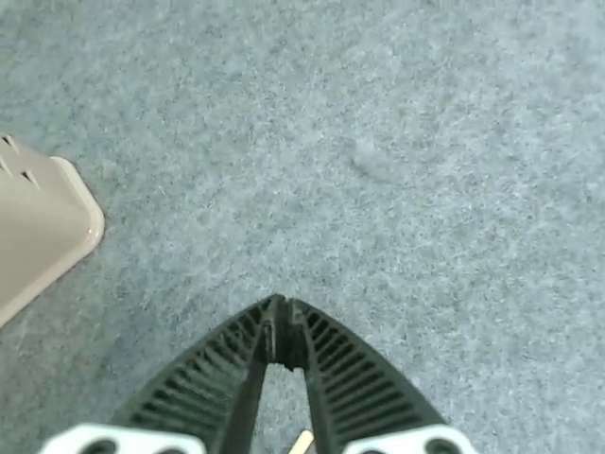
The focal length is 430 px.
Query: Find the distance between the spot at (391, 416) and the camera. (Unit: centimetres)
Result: about 8.0 cm
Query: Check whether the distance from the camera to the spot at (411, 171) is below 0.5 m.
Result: yes
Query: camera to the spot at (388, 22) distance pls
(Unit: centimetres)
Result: about 24.4 cm
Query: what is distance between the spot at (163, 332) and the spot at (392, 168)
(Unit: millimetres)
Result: about 143 mm
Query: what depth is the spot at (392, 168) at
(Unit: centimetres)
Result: about 21.6 cm
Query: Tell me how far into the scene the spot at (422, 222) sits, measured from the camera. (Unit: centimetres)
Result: about 20.4 cm
